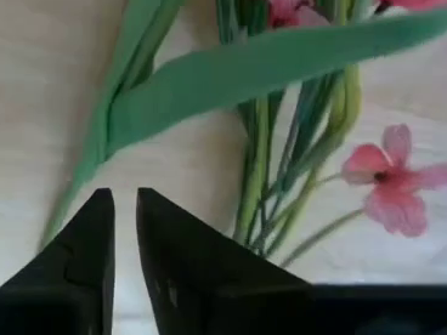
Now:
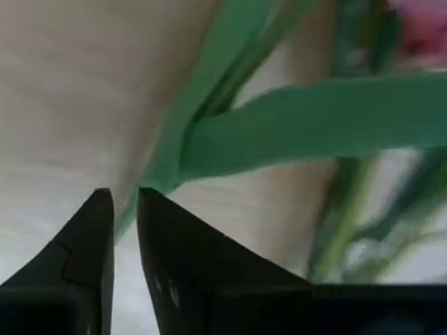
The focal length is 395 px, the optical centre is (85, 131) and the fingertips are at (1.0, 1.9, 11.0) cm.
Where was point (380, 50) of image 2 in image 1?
[254, 28]
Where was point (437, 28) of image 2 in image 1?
[293, 7]
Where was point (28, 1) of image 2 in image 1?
out of view
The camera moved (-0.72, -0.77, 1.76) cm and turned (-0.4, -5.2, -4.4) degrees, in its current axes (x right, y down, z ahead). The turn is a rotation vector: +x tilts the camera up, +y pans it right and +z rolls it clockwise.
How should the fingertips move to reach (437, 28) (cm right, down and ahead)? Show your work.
Match in image 1: (293, 7)
Lens distortion: small
Without the rotation = (293, 7) rotated by (0.4, 5.2, 4.4) degrees = (352, 16)
Parallax in x = 352 - 437 = -85 px
Pixels from centre = 352 - 85 = 267 px
Depth = (focal length * move right - pixels from centre * move ahead) / parallax = (395 * (-0.72) - 267 * 1.76) / (-85) = (-284.4 - 469.92) / (-85) = -754.32 / (-85) = 8.9 cm
Right of the camera = (x - centre x) * depth / focal length = (437 - 85) * 8.9 / 395 = 7.9 cm
Down from the camera = (y - centre y) * depth / focal length = (28 - 131) * 8.9 / 395 = -2.3 cm
Offset = (right, down, depth) - fingertips = (7.9, -2.3, 8.9) - (1.0, 1.9, 11.0) = (6.9, -4.2, -2.1) cm
Between the fingers? no
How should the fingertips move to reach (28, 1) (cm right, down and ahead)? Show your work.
Match in image 1: out of view, so can't triangulate
Depth by eye ≈ 9.7 cm
Right of the camera = (x - centre x) * depth / focal length = (28 - 85) * 9.7 / 395 = -1.4 cm
Down from the camera = (y - centre y) * depth / focal length = (1 - 131) * 9.7 / 395 = -3.2 cm
Offset = (right, down, depth) - fingertips = (-1.4, -3.2, 9.7) - (1.0, 1.9, 11.0) = (-2.4, -5.1, -1.3) cm
Between the fingers? no
